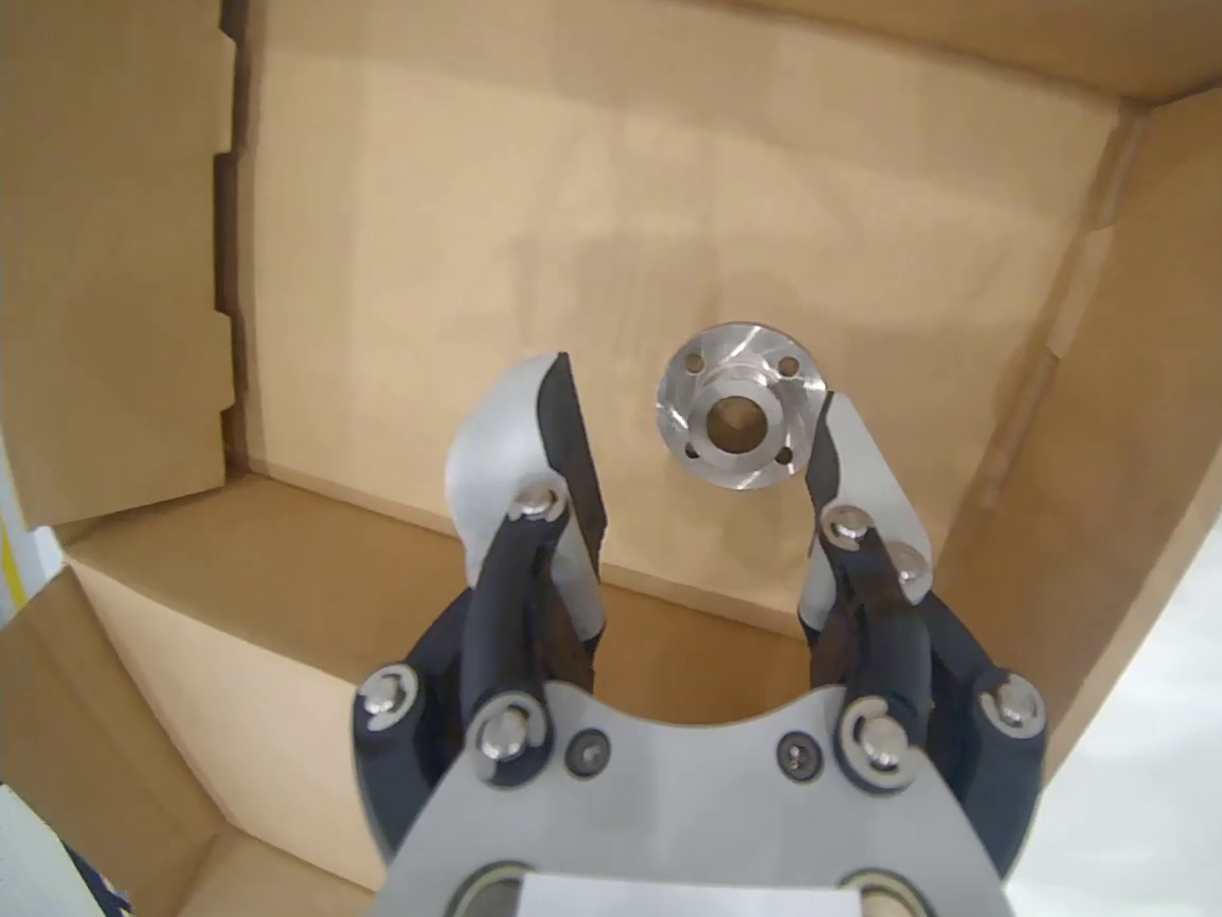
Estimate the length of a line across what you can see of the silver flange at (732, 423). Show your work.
Actual size ≈ 5.2 cm
Endpoints: (716, 484), (760, 325)
Size in pixels = √((760 − 716)² + (484 − 325)²) = 165 px
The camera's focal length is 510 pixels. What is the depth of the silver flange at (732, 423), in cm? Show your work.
Depth = focal length × actual size ÷ size in pixels = 510 × 5.2 ÷ 165 = 16.1 cm
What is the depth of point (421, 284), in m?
0.175
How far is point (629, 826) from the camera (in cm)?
5.3
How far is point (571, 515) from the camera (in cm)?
9.3
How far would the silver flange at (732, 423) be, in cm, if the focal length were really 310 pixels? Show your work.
Depth = focal length × actual size ÷ size in pixels = 310 × 5.2 ÷ 165 = 9.8 cm
